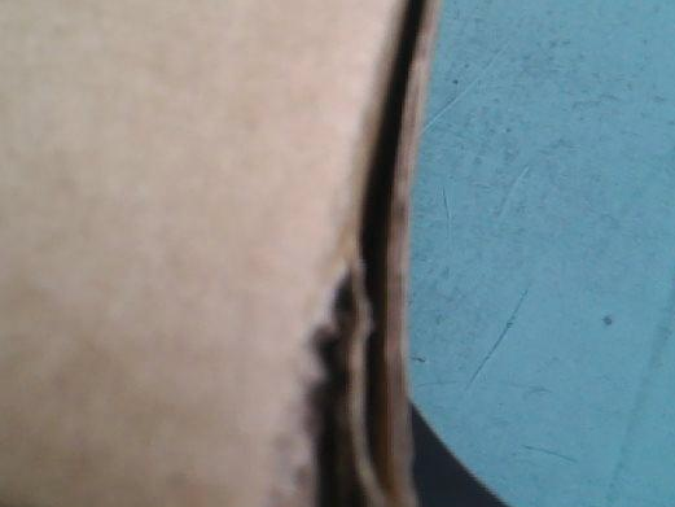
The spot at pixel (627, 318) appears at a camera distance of 24.7 cm.
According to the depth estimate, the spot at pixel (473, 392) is 23.7 cm from the camera.
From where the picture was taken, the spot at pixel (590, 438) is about 23.3 cm away.
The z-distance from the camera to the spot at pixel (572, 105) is 27.3 cm.
